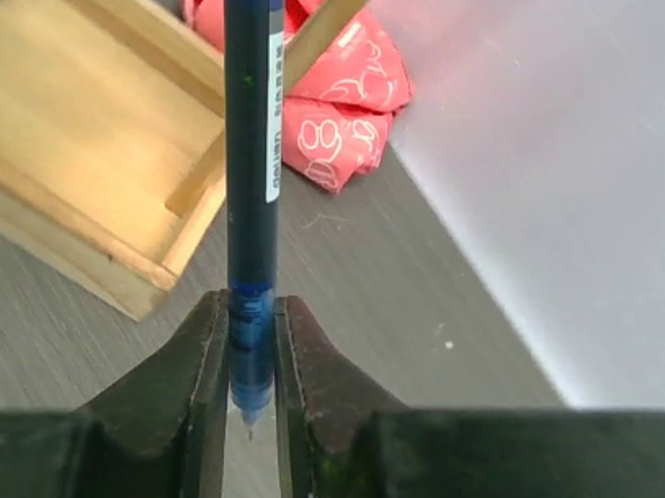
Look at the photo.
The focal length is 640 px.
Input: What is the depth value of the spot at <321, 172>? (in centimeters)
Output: 58.8
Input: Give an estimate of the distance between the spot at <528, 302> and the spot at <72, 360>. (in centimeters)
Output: 49.1
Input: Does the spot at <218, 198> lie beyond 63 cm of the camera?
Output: no
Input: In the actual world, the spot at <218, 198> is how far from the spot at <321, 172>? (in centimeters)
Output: 14.6
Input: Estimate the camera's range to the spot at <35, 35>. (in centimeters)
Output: 48.9
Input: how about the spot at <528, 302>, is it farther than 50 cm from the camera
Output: yes
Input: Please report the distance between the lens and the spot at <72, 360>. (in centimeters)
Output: 40.1
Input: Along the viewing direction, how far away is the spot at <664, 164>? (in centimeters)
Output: 60.2
